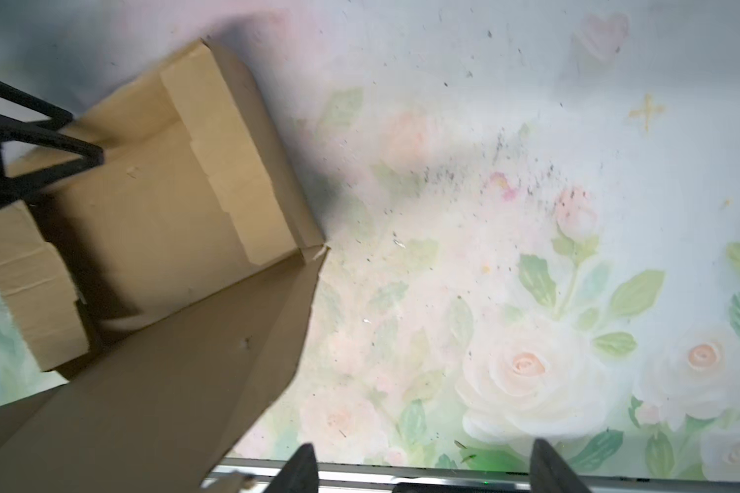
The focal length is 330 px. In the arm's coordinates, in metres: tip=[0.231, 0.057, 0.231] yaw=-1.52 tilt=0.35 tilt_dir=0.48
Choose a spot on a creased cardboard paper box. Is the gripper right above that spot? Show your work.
Creased cardboard paper box: pixel (83, 467)
Where the gripper would land: (449, 287)
Offset right in the picture ≈ -0.184 m
Offset up in the picture ≈ -0.059 m
Picture right, in the arm's axes = (cos(yaw), sin(yaw)) = (cos(-1.52), sin(-1.52)) = (0.051, -0.999)
Picture up, in the arm's axes = (-sin(yaw), cos(yaw)) = (0.999, 0.051)
Move = offset right · picture right + offset up · picture up = -0.184 · (0.051, -0.999) + (-0.059) · (0.999, 0.051) = (-0.068, 0.181) m
New position = tip + move = (0.231, 0.057) + (-0.068, 0.181) = (0.163, 0.238) m
Distance to move = √((-0.068)² + 0.181²) = 0.193 m
Lined up (within 0.02 m)? 0.193 ≥ 0.02, so no
